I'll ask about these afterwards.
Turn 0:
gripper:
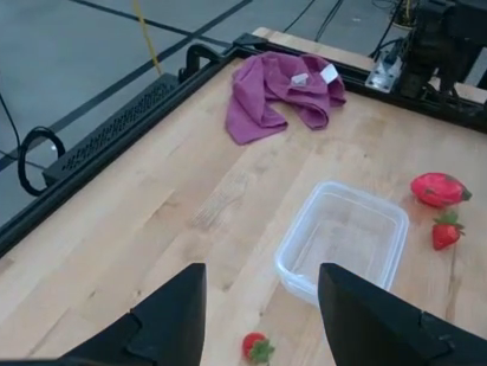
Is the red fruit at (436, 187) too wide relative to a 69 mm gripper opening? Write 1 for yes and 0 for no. 0
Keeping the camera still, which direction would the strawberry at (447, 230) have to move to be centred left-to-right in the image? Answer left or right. left
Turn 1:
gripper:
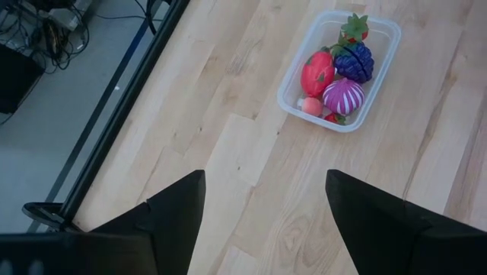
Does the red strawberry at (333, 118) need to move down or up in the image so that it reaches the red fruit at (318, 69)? up
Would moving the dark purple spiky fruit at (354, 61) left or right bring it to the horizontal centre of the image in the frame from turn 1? left
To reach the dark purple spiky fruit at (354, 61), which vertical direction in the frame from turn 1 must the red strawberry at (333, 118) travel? up
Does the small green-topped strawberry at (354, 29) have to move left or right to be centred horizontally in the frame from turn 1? left
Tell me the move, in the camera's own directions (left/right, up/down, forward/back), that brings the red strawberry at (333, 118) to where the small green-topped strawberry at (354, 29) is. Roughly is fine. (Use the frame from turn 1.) 23 mm right, 120 mm up, 15 mm back
